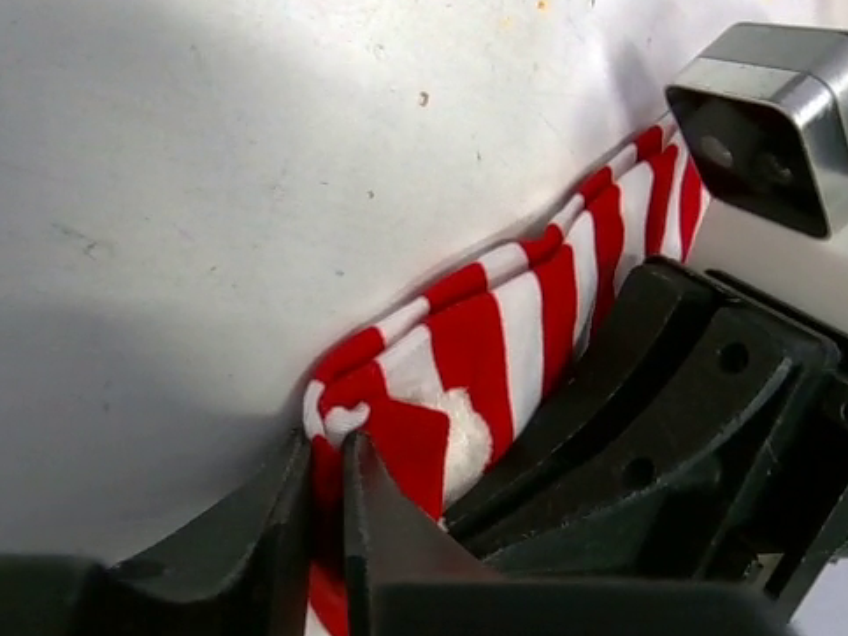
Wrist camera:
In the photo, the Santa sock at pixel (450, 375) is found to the right of the gripper.
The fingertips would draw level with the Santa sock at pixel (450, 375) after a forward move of 0.02 m.
